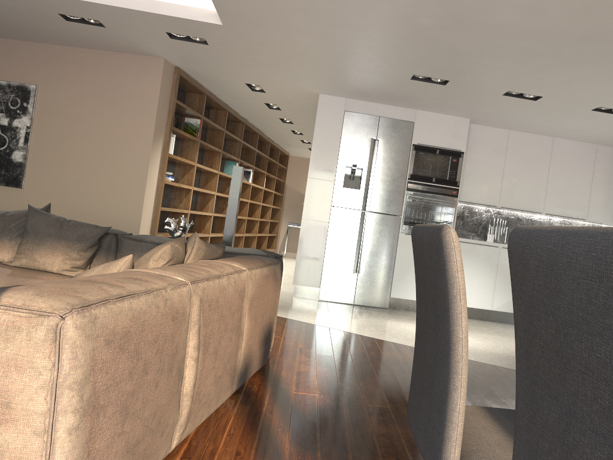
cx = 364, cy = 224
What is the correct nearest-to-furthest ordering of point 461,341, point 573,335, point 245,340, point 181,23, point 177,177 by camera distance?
point 573,335, point 461,341, point 245,340, point 181,23, point 177,177

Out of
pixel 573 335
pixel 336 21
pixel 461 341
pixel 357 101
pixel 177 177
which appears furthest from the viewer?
pixel 177 177

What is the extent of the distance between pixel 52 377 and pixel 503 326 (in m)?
5.79

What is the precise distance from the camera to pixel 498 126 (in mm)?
6832

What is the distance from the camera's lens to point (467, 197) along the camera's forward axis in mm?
6869

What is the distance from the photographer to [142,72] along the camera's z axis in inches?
229

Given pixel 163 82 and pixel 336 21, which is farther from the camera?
pixel 163 82

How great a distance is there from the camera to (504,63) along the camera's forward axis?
14.7 ft

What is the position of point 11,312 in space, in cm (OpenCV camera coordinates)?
(-81, 20, 120)

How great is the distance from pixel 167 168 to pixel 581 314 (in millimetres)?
6916

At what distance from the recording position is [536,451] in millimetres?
645

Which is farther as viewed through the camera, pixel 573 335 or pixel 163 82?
pixel 163 82

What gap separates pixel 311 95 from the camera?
6.57 meters

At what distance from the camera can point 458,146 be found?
6.60 meters

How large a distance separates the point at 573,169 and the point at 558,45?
3.39m

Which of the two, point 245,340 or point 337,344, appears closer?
point 245,340

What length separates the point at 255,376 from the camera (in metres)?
3.06

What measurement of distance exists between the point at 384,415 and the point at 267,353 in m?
0.85

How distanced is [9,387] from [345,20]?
351 cm

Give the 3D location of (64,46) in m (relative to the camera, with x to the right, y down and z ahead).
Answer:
(-3.35, -1.99, 5.89)

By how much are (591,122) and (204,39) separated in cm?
427

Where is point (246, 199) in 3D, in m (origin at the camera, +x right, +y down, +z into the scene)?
(-2.15, -0.46, 9.60)

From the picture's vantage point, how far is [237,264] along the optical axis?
2.63 metres
